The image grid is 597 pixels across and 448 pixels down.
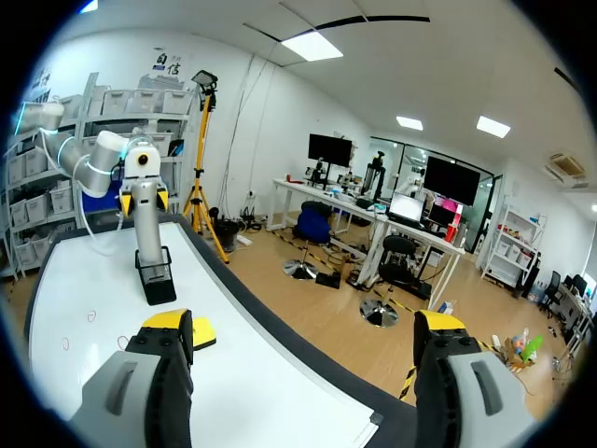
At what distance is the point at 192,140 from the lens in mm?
1989

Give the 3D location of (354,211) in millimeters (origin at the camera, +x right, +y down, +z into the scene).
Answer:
(491, -163, 1831)

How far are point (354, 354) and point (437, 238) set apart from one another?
3.927ft

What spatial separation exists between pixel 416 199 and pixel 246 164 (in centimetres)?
235.2

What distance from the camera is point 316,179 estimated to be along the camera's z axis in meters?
2.533

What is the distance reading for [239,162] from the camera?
2.677m

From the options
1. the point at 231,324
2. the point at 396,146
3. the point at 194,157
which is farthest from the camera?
the point at 396,146

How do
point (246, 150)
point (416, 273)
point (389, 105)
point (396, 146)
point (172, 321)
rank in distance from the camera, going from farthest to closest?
point (396, 146) → point (389, 105) → point (246, 150) → point (416, 273) → point (172, 321)

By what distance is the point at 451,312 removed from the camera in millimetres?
1228

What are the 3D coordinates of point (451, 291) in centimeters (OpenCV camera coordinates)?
(205.1, 87.7, 206.7)

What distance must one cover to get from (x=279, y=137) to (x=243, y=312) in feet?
10.421

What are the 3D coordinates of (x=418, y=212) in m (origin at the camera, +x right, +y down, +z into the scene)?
(1.200, -0.169, 1.804)

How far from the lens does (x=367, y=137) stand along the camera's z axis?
17.178ft

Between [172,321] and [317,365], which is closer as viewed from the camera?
[172,321]

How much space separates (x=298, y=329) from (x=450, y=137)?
16.924 ft

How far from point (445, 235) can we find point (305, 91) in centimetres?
330.9

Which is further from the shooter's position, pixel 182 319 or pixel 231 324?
pixel 231 324

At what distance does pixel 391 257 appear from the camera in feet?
7.395

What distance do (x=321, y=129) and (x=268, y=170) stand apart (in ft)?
5.144

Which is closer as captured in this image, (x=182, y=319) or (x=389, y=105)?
(x=182, y=319)

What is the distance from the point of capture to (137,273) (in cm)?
36.3

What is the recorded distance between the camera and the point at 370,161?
5668mm

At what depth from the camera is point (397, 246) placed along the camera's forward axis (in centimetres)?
151.4
